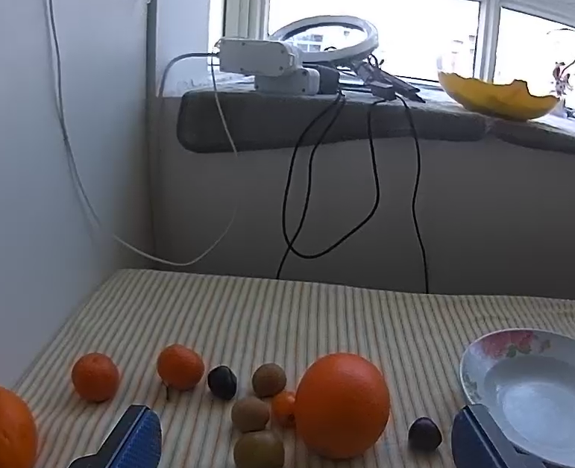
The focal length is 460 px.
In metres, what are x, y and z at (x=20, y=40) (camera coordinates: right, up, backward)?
(-0.218, 0.165, -0.308)

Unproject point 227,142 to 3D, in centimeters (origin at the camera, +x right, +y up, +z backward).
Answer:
(-8.1, 12.4, -60.8)

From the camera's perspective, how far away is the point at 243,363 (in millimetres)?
379

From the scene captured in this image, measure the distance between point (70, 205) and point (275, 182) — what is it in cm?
27.8

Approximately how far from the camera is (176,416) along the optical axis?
313mm

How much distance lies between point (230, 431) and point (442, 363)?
0.656ft

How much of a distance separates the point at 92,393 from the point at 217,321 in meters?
0.150

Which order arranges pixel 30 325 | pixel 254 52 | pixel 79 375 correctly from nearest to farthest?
1. pixel 79 375
2. pixel 30 325
3. pixel 254 52

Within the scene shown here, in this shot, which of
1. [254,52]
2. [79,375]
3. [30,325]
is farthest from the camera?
[254,52]

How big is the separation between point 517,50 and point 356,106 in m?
0.981

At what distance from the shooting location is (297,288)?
49.9cm

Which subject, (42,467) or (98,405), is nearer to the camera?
(42,467)

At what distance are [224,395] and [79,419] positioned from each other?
115 mm

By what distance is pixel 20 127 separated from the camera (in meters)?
0.331

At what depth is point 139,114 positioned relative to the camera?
586mm

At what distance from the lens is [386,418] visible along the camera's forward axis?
275 millimetres

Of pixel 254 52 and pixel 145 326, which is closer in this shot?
pixel 145 326

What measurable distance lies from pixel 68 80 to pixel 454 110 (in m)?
0.483

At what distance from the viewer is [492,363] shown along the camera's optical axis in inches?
13.84

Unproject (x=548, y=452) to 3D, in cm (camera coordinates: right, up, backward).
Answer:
(18.5, -15.0, -25.9)

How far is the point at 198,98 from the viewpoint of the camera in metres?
0.598

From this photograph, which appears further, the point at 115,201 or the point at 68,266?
the point at 115,201

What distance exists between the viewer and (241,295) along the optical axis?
48.0 cm
